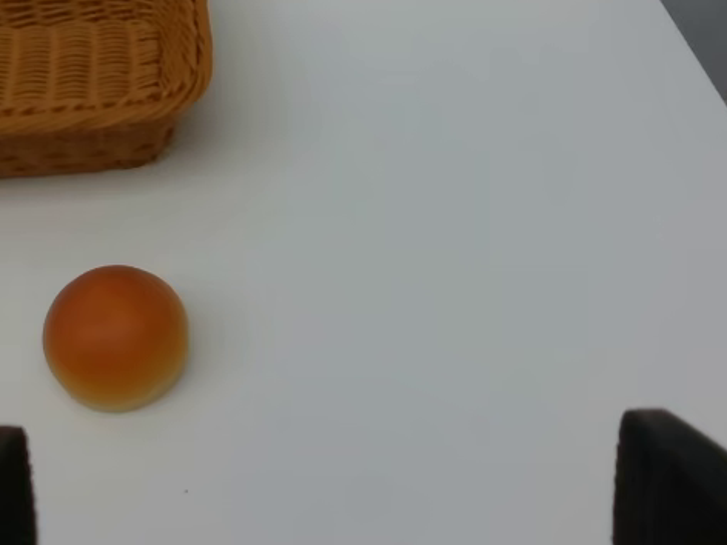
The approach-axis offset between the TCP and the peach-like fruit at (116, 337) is 10.4in.
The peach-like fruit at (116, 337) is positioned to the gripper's left.
